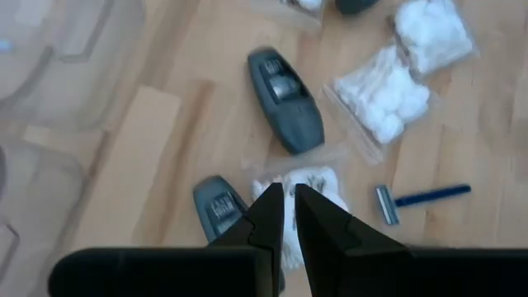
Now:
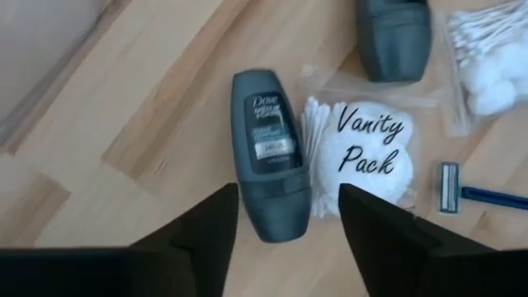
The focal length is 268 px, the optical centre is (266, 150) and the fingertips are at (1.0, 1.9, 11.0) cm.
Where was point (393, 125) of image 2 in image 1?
[318, 181]
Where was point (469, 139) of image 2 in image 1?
[387, 162]
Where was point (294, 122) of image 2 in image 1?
[245, 207]
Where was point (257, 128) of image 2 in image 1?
[220, 224]
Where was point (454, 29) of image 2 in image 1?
[339, 92]
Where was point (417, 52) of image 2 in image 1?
[314, 131]
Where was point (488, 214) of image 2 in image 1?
[431, 211]
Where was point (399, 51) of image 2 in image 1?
[301, 133]
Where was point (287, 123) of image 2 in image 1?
[239, 210]
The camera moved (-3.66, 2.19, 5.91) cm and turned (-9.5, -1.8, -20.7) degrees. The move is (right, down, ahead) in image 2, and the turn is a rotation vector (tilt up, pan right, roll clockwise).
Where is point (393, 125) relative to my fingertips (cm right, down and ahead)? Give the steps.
Match in image 1: (318, 181)
Lens distortion: small
Without the rotation = (318, 181) rotated by (9.5, 1.8, 20.7) degrees = (320, 155)
Parallax in x = 320 - 393 = -73 px
Pixels from centre = 320 - 266 = 54 px
Depth = (focal length * move right - pixels from centre * move ahead) / parallax = (268 * (-3.66) - 54 * 5.91) / (-73) = (-980.88 - 319.14) / (-73) = -1300.02 / (-73) = 17.8 cm
Right of the camera = (x - centre x) * depth / focal length = (393 - 266) * 17.8 / 268 = 8.4 cm
Down from the camera = (y - centre y) * depth / focal length = (125 - 150) * 17.8 / 268 = -1.7 cm
Offset = (right, down, depth) - fingertips = (8.4, -1.7, 17.8) - (1.0, 1.9, 11.0) = (7.4, -3.6, 6.8) cm
Would closing now pinch that exact spot? no
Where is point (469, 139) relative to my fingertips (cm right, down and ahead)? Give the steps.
Match in image 1: (387, 162)
Lens distortion: small
Without the rotation = (387, 162) rotated by (9.5, 1.8, 20.7) degrees = (392, 162)
Parallax in x = 392 - 469 = -77 px
Pixels from centre = 392 - 266 = 126 px
Depth = (focal length * move right - pixels from centre * move ahead) / parallax = (268 * (-3.66) - 126 * 5.91) / (-77) = (-980.88 - 744.66) / (-77) = -1725.54 / (-77) = 22.4 cm
Right of the camera ≈ 17.3 cm
Down from the camera ≈ -1.0 cm
Offset = (right, down, depth) - fingertips = (17.3, -1.0, 22.4) - (1.0, 1.9, 11.0) = (16.3, -2.9, 11.4) cm
Would closing now pinch that exact spot? no
